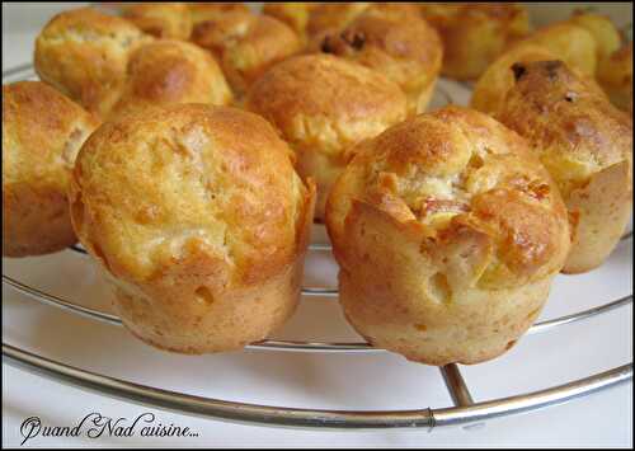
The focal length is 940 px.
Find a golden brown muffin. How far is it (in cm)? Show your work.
Location: (446, 236)
Edge pixels: (436, 363), (456, 107)
Size in pixels = sqrt((456 - 436)**2 + (363 - 107)**2) = 257 px
True size ~ 5.3 cm
Depth = focal length * true size / size in pixels = 940 * 5.3 / 257 = 19.4 cm
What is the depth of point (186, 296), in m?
0.195
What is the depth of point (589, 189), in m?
0.220
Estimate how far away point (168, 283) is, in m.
0.192
